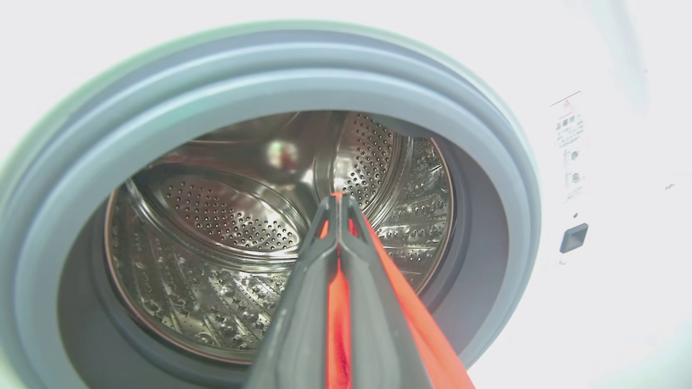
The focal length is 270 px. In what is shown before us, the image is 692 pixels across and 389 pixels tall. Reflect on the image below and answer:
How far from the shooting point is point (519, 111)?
0.457ft

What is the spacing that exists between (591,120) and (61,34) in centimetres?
25.4

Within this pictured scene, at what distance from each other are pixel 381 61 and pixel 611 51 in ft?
0.410

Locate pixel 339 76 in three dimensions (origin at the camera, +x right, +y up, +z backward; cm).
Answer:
(-0.2, 4.7, -11.2)

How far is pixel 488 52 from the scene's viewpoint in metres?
0.122

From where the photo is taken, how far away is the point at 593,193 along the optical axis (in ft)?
0.583

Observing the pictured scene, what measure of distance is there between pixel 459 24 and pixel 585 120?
10.2 cm

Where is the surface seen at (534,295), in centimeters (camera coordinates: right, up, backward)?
(15.9, -9.0, -21.8)

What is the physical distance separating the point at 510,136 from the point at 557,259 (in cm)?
12.6

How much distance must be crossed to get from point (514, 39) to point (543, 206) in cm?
11.1

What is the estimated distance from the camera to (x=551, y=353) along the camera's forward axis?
26.0cm

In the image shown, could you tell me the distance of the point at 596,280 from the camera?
222mm

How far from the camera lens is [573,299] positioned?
0.230 m

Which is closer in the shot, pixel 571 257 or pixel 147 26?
pixel 147 26

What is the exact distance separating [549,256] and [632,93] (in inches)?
4.74

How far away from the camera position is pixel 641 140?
16.2cm

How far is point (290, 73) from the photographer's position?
0.109 m

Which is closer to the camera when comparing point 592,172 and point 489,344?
point 592,172

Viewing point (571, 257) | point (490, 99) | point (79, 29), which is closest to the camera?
point (79, 29)

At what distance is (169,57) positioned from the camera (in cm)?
9.9

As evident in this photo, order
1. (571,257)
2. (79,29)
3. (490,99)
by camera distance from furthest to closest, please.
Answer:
(571,257), (490,99), (79,29)

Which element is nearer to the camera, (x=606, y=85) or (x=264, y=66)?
(x=264, y=66)

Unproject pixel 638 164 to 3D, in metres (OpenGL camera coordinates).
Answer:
(0.200, 0.016, -0.171)
